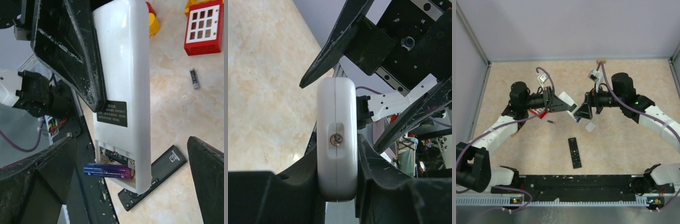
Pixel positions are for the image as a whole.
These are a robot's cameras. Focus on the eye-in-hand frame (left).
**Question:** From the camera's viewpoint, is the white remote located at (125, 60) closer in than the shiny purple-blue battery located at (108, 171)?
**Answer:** Yes.

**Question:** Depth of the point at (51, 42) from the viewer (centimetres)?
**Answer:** 16.8 centimetres.

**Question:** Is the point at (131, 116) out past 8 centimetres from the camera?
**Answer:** Yes.

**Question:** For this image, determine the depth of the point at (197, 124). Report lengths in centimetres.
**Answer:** 35.1 centimetres.

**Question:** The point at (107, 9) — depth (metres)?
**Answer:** 0.130 metres.

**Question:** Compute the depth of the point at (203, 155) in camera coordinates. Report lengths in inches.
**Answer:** 4.3 inches.

